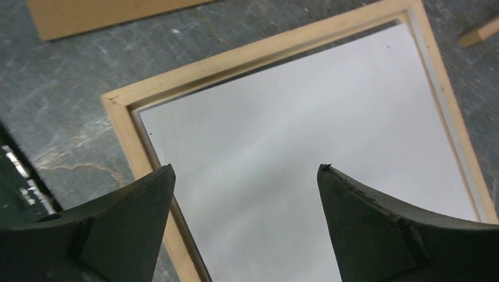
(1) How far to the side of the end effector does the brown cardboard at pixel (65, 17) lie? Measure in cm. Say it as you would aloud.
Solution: Left: fifteen centimetres
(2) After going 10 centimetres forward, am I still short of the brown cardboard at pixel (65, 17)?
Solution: Yes
